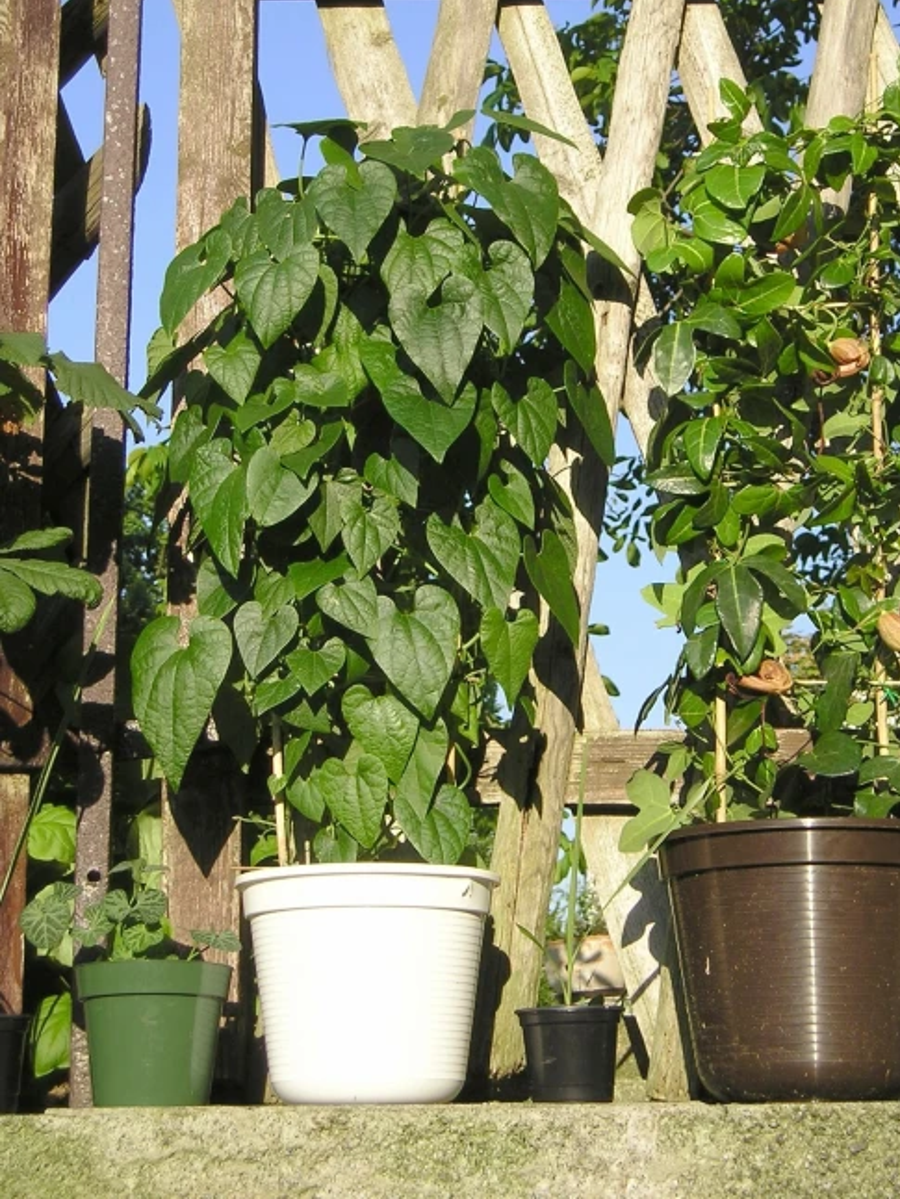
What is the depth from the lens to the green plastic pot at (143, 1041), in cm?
243.0
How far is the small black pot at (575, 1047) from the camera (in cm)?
247.1
